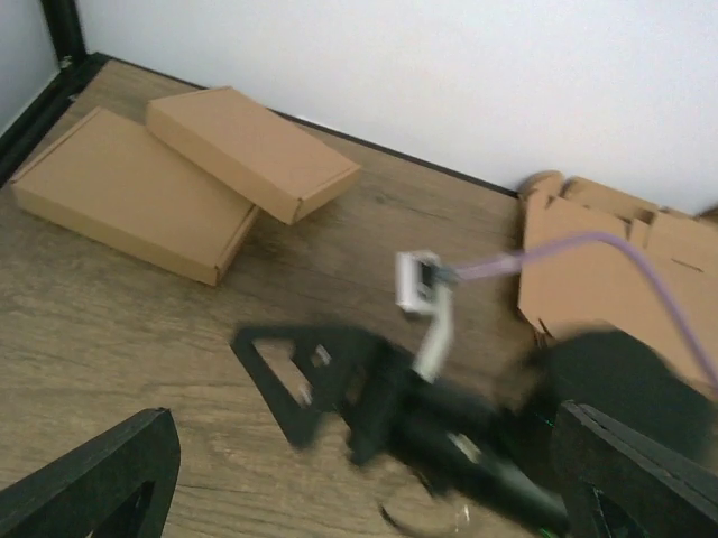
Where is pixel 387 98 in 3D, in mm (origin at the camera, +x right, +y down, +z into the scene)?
(33, -237, 594)

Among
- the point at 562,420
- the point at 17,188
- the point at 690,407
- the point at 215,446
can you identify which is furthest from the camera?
the point at 17,188

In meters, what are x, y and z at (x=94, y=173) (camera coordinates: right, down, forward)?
(-0.263, -0.097, 0.425)

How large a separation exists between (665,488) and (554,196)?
0.649 metres

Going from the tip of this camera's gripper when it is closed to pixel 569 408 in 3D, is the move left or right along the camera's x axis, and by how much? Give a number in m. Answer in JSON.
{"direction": "right", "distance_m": 0.043}

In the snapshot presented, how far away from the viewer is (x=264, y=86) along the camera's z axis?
60.0cm

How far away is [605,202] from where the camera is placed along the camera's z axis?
2.185 ft

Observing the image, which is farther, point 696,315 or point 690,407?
point 696,315

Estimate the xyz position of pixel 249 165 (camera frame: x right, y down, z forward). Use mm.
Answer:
(-114, -108, 440)

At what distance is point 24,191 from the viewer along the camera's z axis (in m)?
0.396

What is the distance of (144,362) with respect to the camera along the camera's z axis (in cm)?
38.0

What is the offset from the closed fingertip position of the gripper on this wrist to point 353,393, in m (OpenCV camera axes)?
(-0.006, 0.028, 0.133)

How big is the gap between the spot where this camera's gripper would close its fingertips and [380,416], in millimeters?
131

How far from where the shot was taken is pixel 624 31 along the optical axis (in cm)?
49.2

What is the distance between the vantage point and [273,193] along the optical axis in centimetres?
43.5

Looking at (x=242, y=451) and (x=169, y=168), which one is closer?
(x=242, y=451)

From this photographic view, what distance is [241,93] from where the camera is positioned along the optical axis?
0.551 m

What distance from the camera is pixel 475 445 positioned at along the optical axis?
228mm

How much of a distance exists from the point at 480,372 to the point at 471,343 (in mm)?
35

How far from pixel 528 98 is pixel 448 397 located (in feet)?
1.557

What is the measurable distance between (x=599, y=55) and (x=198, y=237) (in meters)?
0.503

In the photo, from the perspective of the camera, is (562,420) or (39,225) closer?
(562,420)

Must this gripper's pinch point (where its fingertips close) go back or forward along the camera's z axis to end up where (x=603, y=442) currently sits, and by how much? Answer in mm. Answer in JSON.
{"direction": "back", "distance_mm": 18}

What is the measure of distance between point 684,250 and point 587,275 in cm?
19.1

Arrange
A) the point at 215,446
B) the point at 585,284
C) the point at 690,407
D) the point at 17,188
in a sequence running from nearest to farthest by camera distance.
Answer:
the point at 690,407, the point at 215,446, the point at 17,188, the point at 585,284

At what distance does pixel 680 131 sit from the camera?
0.587m

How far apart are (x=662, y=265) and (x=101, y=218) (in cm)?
71.0
